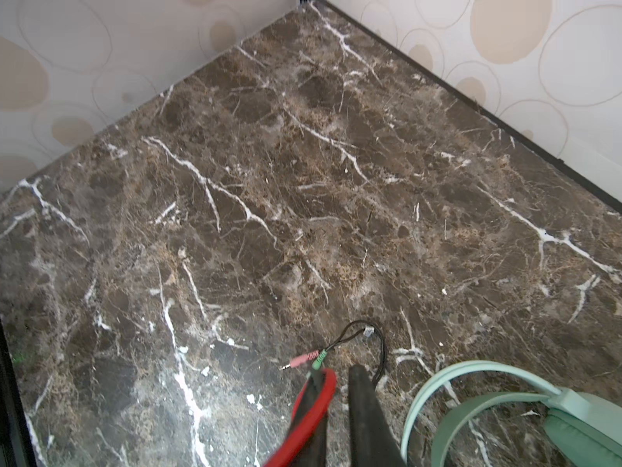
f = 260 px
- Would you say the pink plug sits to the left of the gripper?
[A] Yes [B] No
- A
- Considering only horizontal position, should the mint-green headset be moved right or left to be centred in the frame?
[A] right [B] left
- B
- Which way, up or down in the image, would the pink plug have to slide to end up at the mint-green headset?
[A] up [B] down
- B
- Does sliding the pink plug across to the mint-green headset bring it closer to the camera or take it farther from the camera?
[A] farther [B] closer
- B
